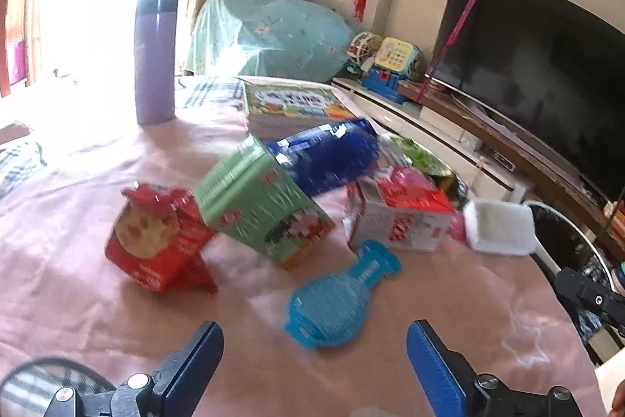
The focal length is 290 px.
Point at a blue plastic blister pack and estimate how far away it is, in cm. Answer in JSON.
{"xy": [327, 311], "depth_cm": 16.8}
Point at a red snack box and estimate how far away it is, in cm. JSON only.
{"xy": [159, 237], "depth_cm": 16.2}
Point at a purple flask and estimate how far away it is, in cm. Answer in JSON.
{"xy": [156, 92], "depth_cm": 31.0}
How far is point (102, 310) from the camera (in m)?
0.145
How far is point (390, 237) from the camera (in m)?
0.227
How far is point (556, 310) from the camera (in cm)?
21.0
